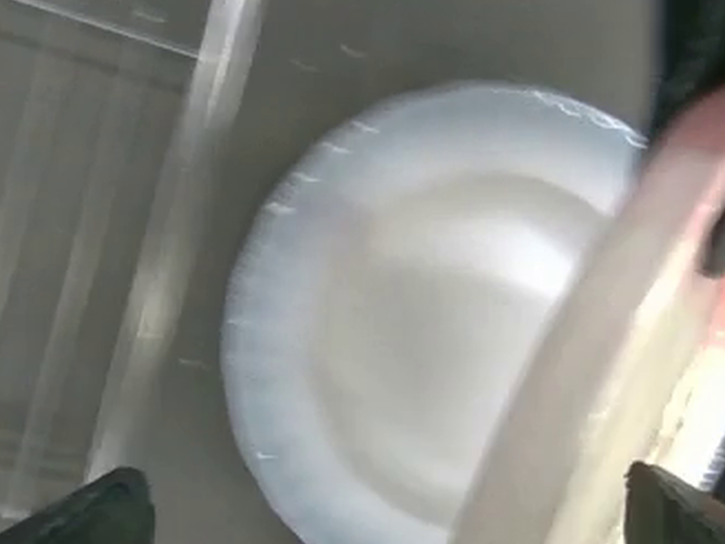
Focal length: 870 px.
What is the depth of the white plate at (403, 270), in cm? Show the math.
Real size ≈ 18.8 cm
Edge pixels: (288, 522), (498, 86)
Apparent size = √((498 - 288)² + (522 - 86)²) = 484 px
Distance from the camera = focal length · real size / apparent size = 870 · 18.8 / 484 = 33.8 cm
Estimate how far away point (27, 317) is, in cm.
35.7
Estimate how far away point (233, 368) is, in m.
0.33
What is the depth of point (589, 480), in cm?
14.4
